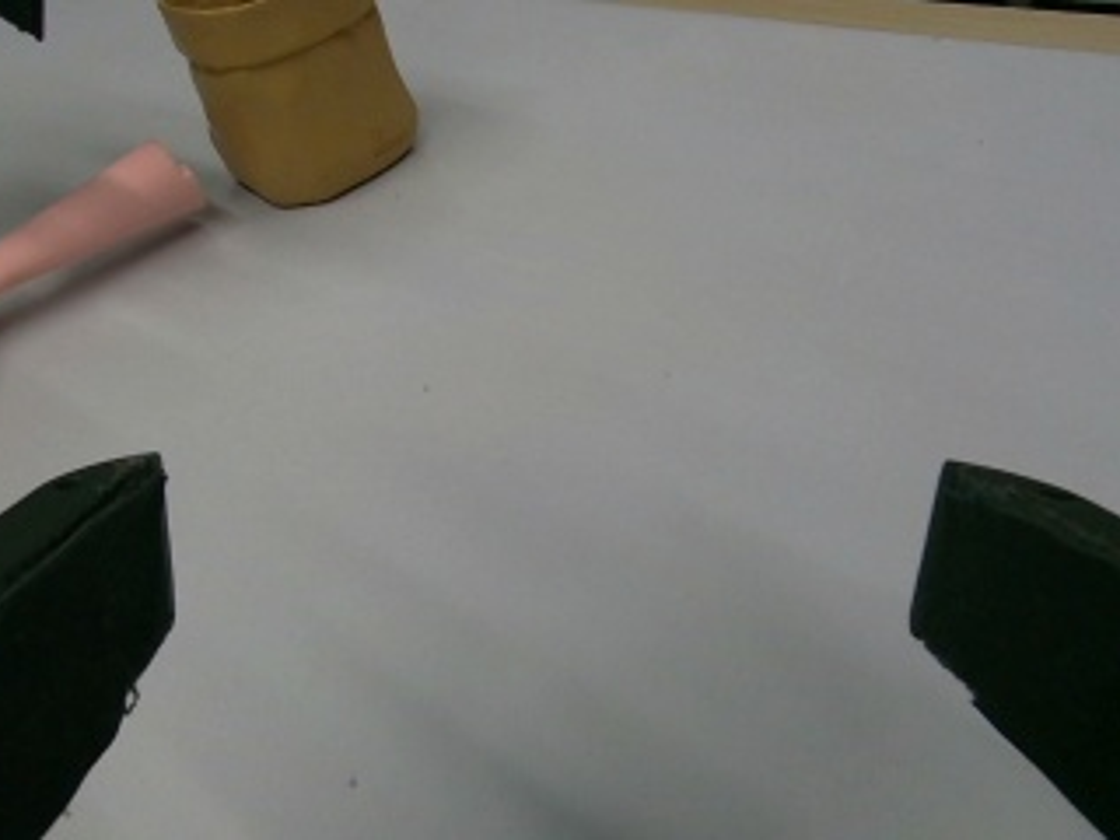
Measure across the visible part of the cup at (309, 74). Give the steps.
True size ≈ 7.5 cm
Endpoints: (206, 116), (388, 42)
Size in the image = sqrt((388 - 206)^2 + (116 - 42)^2) = 196 px
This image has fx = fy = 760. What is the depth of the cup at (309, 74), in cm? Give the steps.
Distance = focal length * true size / size in the image = 760 * 7.5 / 196 = 29.1 cm
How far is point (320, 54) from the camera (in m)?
0.272
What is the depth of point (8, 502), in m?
0.221
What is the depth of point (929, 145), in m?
0.272
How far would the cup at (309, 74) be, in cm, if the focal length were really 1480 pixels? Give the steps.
Distance = focal length * true size / size in the image = 1480 * 7.5 / 196 = 56.6 cm
